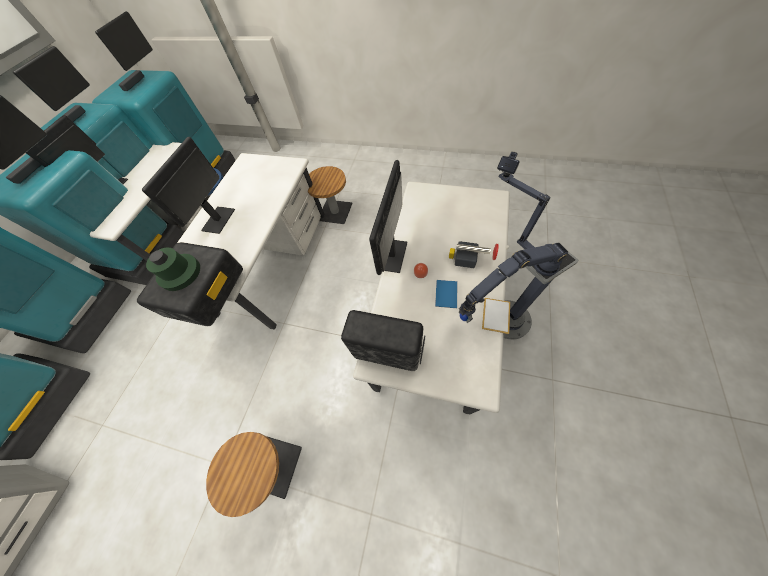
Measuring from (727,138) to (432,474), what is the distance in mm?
4316

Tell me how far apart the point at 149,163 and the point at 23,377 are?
2134 mm

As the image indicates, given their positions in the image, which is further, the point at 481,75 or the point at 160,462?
the point at 481,75

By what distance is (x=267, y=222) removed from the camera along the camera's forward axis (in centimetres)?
231.9

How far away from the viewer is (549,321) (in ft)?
8.12

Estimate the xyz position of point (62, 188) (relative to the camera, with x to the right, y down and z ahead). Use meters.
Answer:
(-2.568, -0.795, 2.228)

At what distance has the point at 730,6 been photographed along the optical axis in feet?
6.89

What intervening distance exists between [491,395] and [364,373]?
72.6 centimetres

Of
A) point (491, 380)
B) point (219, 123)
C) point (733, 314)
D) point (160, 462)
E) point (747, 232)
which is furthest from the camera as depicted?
point (219, 123)

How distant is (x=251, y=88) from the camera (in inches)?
129.96

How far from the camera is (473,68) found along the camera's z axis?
9.235 ft

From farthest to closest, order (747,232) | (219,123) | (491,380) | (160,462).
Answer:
1. (219,123)
2. (747,232)
3. (160,462)
4. (491,380)

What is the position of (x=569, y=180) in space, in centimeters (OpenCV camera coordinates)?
(215.7, -125.0, 324.3)

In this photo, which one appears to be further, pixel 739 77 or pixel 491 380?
pixel 739 77

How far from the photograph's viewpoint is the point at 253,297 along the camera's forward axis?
2.87 metres

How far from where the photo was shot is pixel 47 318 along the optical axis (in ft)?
7.94

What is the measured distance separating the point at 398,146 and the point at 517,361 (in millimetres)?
3052

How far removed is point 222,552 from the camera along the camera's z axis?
6.271 ft

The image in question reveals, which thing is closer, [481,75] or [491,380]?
[491,380]

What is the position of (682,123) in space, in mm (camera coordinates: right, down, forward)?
(3001, -1654, 2804)

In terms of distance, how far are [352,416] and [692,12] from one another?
4.14 m

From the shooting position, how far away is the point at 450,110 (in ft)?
10.55

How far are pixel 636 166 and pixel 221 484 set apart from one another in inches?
195.81
